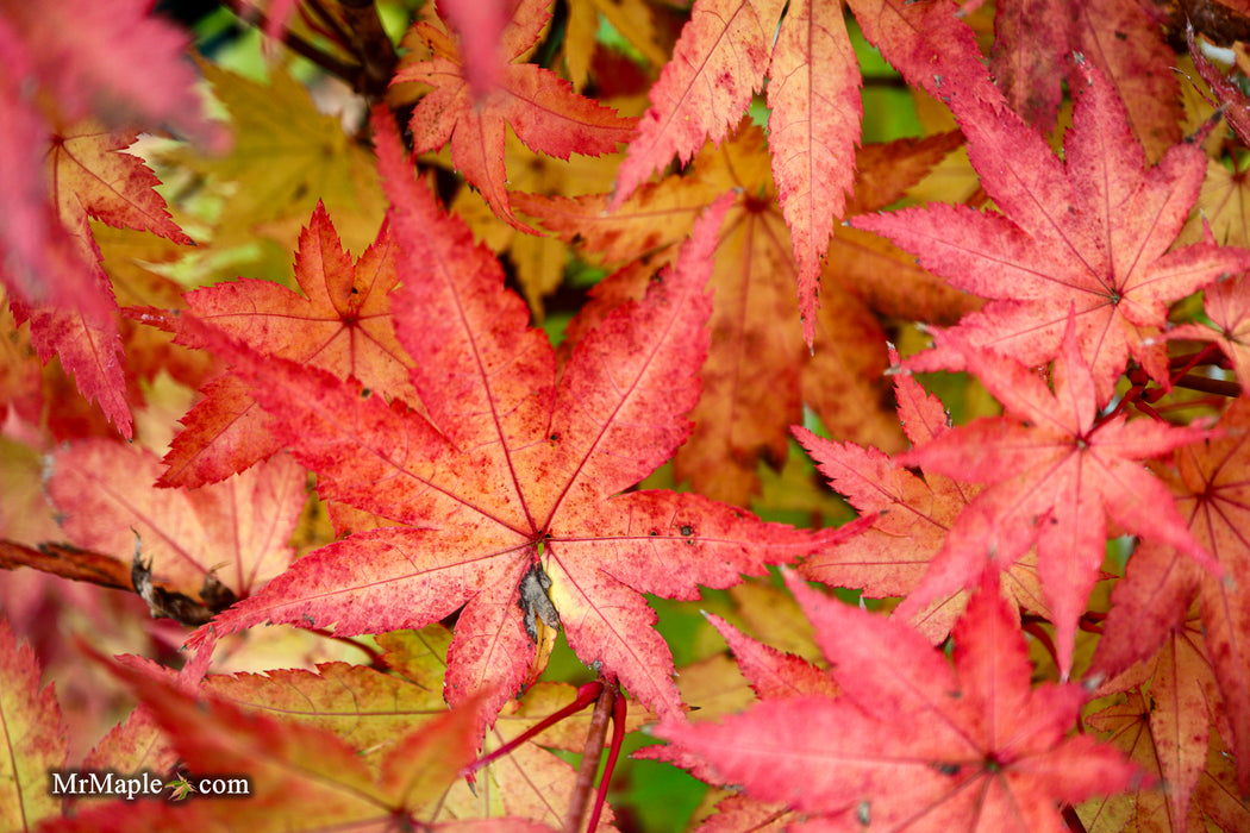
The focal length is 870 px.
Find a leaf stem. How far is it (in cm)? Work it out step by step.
Position in the image: (538, 727)
Endpoints: (461, 776), (602, 686)
Apparent size = sqrt((602 - 461)**2 + (776 - 686)**2) = 167 px
Actual size ~ 2.3 cm
Depth = focal length * actual size / apparent size = 870 * 2.3 / 167 = 12.0 cm
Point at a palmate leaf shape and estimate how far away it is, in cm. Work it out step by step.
Position in the image: (507, 470)
Endpoints: (207, 334), (727, 584)
Apparent size = sqrt((727 - 207)**2 + (584 - 334)**2) = 577 px
Actual size ~ 7.2 cm
Depth = focal length * actual size / apparent size = 870 * 7.2 / 577 = 10.9 cm
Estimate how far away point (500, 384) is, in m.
0.107
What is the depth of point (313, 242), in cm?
12.6
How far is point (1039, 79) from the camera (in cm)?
12.9
